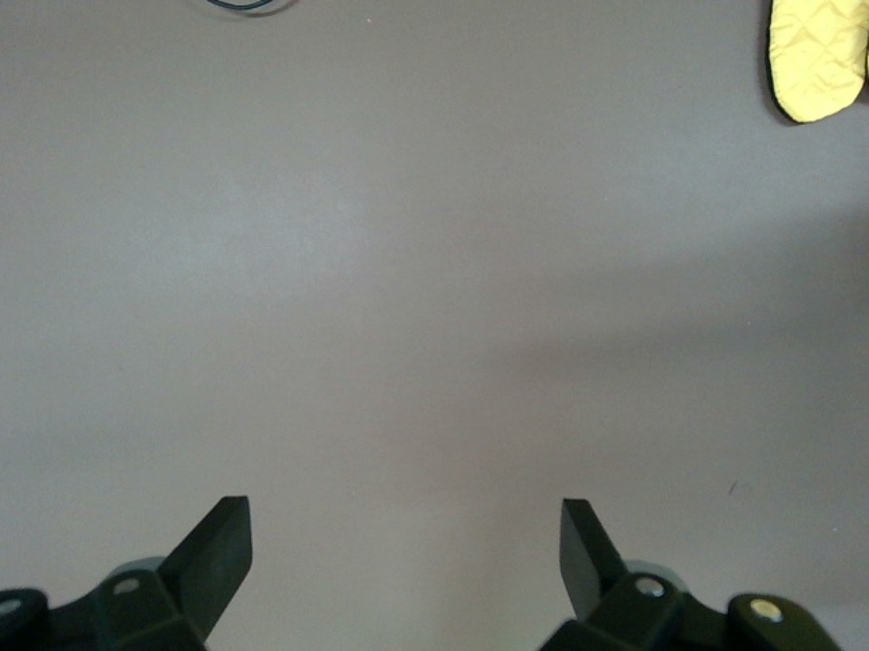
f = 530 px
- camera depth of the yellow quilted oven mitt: 540 millimeters.
